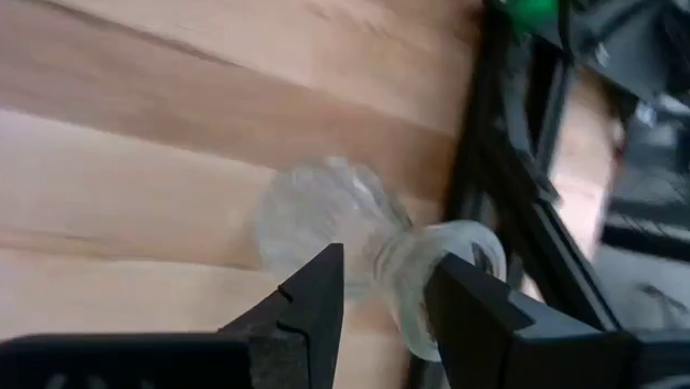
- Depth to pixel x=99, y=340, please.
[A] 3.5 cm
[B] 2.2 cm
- A
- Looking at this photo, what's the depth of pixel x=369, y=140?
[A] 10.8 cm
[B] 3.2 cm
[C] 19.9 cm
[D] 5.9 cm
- C
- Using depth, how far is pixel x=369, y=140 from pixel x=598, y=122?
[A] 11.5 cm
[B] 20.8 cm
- B
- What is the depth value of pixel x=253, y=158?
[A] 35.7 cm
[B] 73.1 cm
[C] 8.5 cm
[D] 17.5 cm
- D
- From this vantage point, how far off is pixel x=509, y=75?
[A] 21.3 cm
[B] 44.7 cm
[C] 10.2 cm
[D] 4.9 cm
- A
